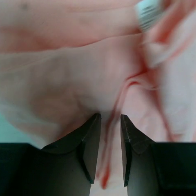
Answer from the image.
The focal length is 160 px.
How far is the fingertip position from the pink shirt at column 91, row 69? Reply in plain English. I'd put it at 4.8 centimetres.
